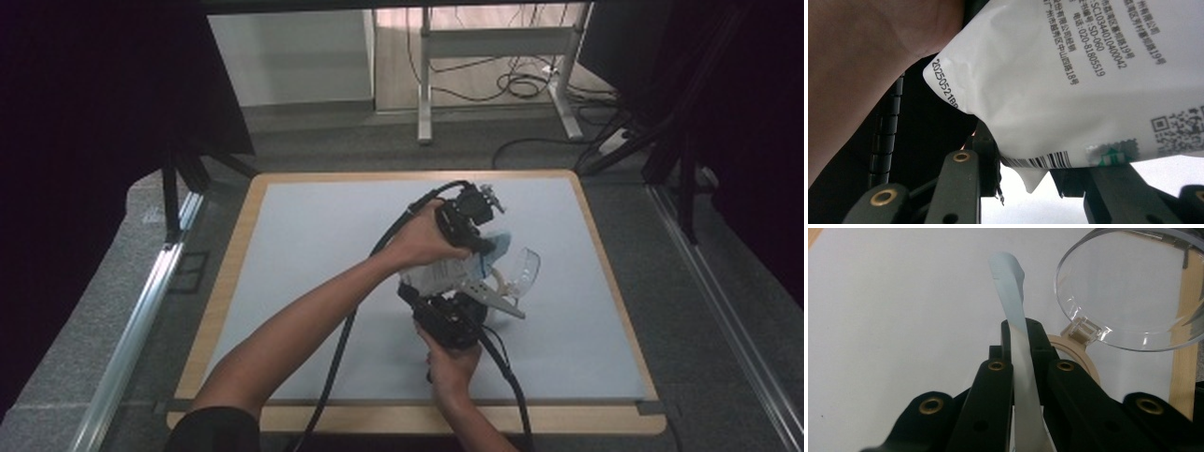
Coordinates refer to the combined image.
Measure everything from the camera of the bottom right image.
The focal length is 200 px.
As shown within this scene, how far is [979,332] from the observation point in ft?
0.84

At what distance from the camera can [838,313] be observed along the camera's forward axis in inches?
10.15

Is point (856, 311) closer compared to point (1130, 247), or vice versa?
point (856, 311)

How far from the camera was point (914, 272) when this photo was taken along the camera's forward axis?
10.88 inches

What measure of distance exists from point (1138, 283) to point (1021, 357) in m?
0.28

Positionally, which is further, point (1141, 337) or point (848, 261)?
point (848, 261)

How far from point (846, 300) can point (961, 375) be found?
183 mm

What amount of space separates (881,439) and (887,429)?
11 millimetres

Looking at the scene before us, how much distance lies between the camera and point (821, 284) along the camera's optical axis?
0.27m

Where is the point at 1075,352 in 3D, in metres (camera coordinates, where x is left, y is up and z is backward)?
(-0.054, -0.010, -0.156)

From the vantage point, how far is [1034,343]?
9.4 cm

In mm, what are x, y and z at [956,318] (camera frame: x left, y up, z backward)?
(63, 28, -260)

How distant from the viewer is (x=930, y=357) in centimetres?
24.6

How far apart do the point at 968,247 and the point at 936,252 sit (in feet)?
0.15

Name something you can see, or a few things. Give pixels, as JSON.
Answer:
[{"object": "tan ring", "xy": [1074, 350]}, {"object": "thin pale blue strip", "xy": [1013, 315]}]

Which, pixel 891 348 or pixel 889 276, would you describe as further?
pixel 889 276

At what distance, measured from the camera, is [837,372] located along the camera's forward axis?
0.24m

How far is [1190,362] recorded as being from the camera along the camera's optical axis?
25.9 cm
